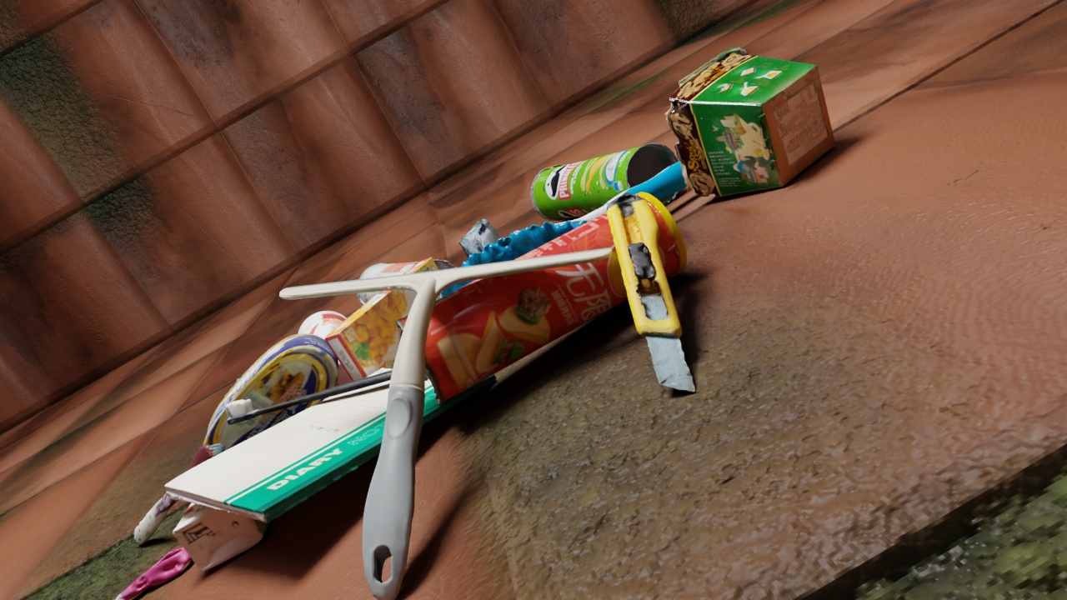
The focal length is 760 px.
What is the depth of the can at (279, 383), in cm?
69.9
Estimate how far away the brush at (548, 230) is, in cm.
72.3
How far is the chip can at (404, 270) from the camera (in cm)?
93.1
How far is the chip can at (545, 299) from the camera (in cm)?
57.0
